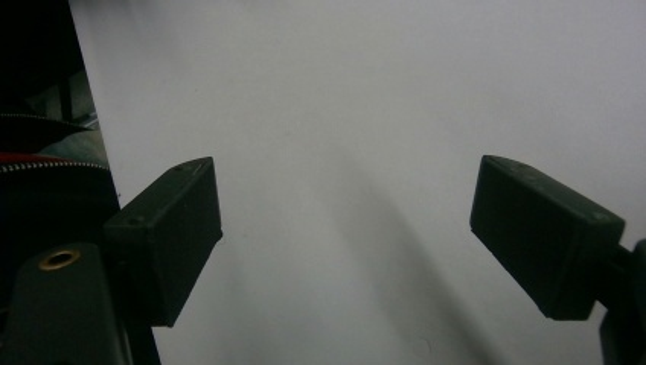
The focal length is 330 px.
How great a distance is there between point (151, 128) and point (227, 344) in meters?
0.142

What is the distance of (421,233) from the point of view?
0.480 ft

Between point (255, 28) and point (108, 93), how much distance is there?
114 millimetres

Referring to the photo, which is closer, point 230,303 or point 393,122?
point 230,303

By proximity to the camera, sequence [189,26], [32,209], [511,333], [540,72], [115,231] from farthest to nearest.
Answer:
[189,26] > [32,209] > [540,72] > [511,333] > [115,231]

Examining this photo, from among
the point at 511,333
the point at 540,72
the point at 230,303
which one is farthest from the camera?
the point at 540,72

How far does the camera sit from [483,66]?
181 mm

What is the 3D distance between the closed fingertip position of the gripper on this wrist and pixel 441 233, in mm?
56

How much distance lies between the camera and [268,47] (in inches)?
8.77

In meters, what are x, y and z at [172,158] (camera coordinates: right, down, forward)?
(-0.089, -0.014, 0.196)

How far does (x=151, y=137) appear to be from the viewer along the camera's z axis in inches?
8.14

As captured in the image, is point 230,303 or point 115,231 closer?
point 115,231

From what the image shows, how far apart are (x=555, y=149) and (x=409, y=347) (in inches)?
4.35

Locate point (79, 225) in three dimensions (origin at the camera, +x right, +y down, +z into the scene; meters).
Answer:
(-0.153, 0.028, 0.208)

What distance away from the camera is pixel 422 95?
0.591 ft

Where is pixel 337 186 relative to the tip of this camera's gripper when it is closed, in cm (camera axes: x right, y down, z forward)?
(-0.1, -0.5, 5.3)

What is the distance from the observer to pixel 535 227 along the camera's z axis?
0.079 m

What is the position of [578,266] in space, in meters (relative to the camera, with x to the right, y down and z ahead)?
(0.054, 0.018, 0.070)

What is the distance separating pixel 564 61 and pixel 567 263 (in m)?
0.150

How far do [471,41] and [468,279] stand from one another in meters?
0.136

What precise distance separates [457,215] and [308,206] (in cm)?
6.9

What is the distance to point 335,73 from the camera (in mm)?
200

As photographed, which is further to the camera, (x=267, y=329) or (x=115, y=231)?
(x=267, y=329)

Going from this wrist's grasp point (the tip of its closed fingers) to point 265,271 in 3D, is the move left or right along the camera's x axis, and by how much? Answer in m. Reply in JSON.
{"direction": "left", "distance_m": 0.035}

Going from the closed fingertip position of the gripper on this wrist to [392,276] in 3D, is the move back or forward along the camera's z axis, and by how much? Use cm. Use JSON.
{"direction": "forward", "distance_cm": 2.8}

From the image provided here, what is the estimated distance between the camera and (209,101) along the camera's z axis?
0.692ft

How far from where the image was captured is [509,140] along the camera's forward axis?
158 mm
